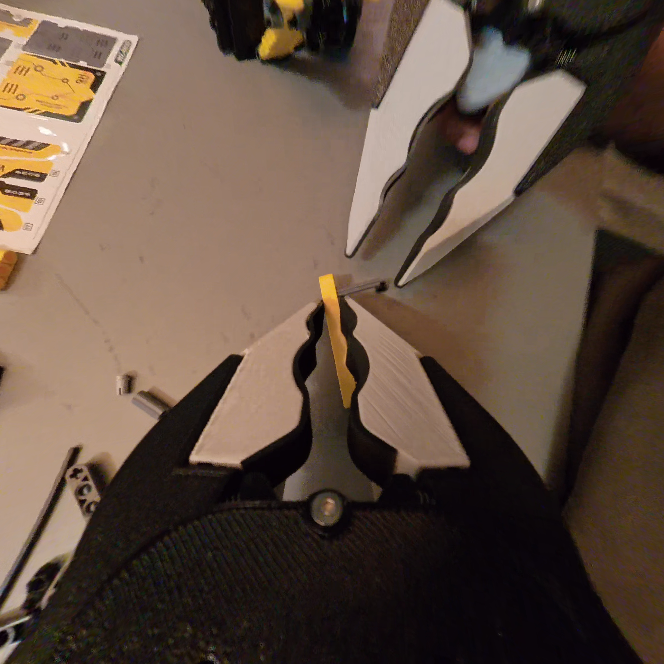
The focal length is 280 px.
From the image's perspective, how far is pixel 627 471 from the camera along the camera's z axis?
0.432 feet

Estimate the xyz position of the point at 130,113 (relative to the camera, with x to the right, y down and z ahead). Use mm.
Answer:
(-139, -150, 191)

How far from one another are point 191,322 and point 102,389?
5.3 centimetres

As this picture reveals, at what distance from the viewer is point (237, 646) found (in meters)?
0.038

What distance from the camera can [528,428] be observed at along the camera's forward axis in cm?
16.9

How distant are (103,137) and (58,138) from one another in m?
0.025

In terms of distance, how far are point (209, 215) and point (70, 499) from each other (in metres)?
0.164

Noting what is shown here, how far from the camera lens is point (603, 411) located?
153 mm

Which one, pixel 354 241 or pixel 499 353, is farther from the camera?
pixel 499 353

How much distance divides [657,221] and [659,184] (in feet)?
0.426

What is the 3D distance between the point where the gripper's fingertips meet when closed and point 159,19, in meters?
0.278

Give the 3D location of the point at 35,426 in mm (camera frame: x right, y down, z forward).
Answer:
(-140, 45, 132)

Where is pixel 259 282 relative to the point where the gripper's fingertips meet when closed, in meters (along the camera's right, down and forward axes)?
(-0.044, -0.016, 0.018)

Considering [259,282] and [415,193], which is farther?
[415,193]

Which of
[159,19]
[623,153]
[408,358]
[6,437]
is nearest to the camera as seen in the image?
[408,358]

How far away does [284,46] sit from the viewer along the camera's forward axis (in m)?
0.201

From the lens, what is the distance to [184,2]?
230mm

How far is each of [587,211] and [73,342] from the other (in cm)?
37.1

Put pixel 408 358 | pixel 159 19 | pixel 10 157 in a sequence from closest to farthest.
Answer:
1. pixel 408 358
2. pixel 10 157
3. pixel 159 19

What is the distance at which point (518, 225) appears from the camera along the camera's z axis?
21.5 centimetres

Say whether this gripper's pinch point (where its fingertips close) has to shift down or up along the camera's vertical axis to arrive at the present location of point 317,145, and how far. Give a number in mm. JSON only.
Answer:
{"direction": "up", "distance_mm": 126}

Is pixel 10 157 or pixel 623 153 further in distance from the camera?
pixel 623 153

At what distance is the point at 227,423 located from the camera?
0.072 meters

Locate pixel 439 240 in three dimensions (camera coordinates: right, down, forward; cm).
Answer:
(5.3, -4.5, 13.8)

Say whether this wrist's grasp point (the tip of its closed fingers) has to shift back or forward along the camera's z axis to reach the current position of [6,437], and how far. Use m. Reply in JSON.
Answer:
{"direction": "back", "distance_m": 0.024}

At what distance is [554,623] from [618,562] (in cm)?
13.7

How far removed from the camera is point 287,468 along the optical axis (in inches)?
2.81
